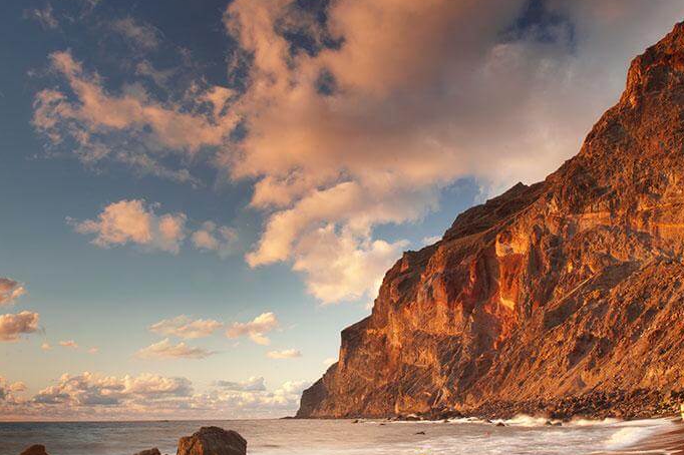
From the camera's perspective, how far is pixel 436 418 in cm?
7565

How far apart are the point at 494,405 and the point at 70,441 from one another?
45.8 metres

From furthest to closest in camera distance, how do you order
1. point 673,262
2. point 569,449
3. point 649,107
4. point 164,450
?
point 649,107, point 673,262, point 164,450, point 569,449

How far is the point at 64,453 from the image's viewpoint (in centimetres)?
4176

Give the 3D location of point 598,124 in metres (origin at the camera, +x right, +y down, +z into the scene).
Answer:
(32.20, -12.85, 71.03)

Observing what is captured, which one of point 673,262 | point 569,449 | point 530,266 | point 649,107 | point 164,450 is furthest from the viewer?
point 530,266

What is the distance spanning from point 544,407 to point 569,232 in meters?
27.8

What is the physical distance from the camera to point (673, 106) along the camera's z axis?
6077 cm

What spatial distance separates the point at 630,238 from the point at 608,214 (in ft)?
14.7

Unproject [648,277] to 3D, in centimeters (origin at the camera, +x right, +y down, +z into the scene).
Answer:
(2963, 479, 5360)

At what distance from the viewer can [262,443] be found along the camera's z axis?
48776 mm

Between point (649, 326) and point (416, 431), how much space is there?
2240 cm

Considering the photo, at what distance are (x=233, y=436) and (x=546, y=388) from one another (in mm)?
42291

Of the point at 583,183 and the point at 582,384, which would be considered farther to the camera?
the point at 583,183

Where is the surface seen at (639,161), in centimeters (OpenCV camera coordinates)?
(3330, -733, 6280)

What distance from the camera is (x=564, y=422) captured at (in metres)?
41.6

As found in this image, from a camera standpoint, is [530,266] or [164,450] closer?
[164,450]

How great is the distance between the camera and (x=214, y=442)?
24.3 meters

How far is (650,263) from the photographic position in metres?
58.0

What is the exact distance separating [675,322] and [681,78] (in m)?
30.7

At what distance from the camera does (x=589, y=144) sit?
70.7 meters

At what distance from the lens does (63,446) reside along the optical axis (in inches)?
1986

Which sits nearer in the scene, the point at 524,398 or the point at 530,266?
the point at 524,398
